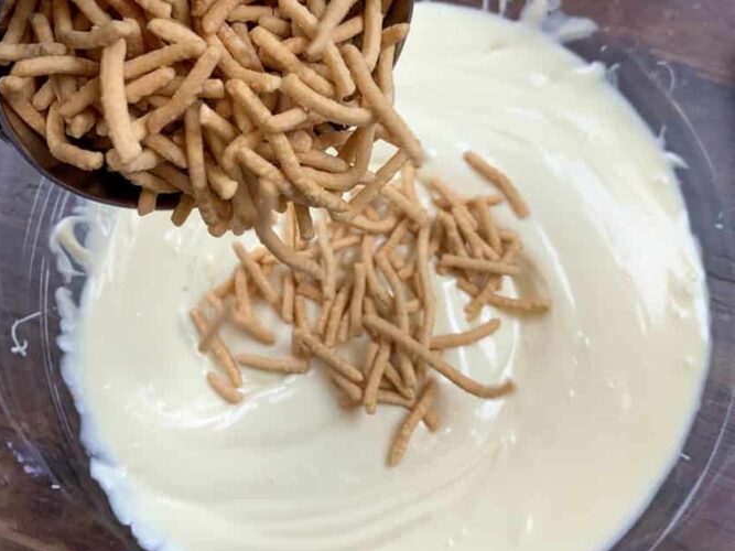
**Quick one: depth of the surface at (532, 51)?**
16.2 inches or so.

**For this image, determine the depth of the melted white chocolate near (487, 462).**
Approximately 14.5 inches.

**Straight-line distance, the melted white chocolate near (487, 462) to the surface at (704, 161)?**
Looks like 3.9 inches.

**How much is the distance from the surface at (532, 51) to the surface at (461, 213)?**
Looks like 2.2 inches.

